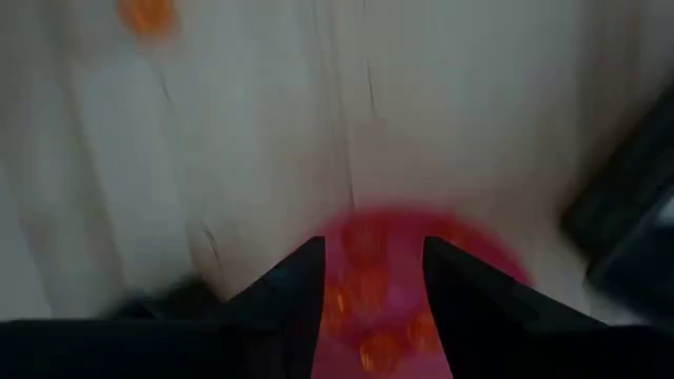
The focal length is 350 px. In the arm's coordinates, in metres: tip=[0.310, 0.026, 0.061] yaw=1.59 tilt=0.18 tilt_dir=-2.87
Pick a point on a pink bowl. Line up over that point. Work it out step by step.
Pink bowl: at (405, 264)
Spot straight below the gripper: (363, 202)
Offset right in the picture ≈ 0.022 m
Offset up in the picture ≈ -0.032 m
Picture right, in the arm's axes = (cos(yaw), sin(yaw)) = (cos(1.59), sin(1.59)) = (-0.019, 1.000)
Picture up, in the arm's axes = (-sin(yaw), cos(yaw)) = (-1.000, -0.019)
Move = offset right × picture right + offset up × picture up = 0.022 × (-0.019, 1.000) + (-0.032) × (-1.000, -0.019) = (0.032, 0.023) m
New position = tip + move = (0.310, 0.026) + (0.032, 0.023) = (0.342, 0.049) m
Distance to move = √(0.032² + 0.023²) = 0.039 m
Lined up before moving (within 0.02 m)? 0.039 ≥ 0.02, so no
